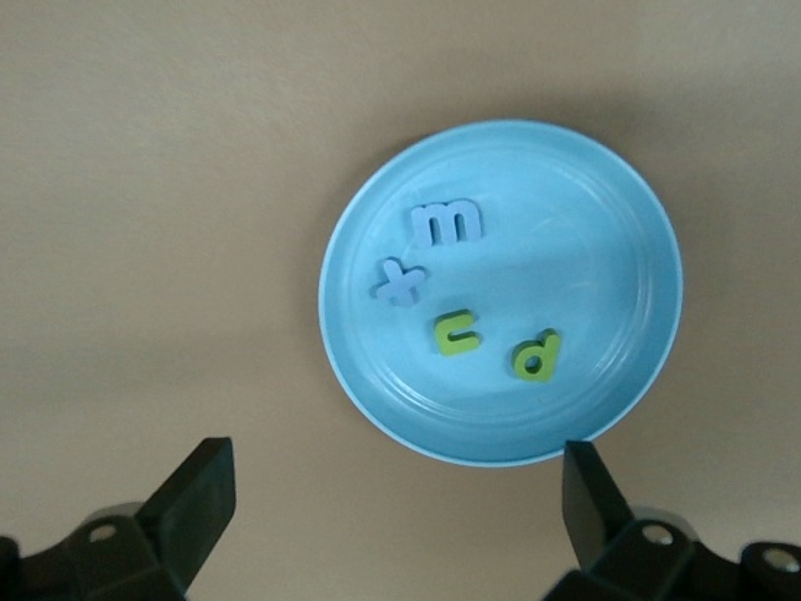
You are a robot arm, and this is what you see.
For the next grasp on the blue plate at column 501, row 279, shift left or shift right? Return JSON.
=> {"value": "right"}
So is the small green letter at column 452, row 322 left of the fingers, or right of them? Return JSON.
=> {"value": "right"}
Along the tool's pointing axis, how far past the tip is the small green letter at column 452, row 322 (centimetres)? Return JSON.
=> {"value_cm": 15.8}
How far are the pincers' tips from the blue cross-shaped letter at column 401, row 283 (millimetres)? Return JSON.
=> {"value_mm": 159}
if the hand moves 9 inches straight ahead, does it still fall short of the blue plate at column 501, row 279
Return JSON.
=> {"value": false}
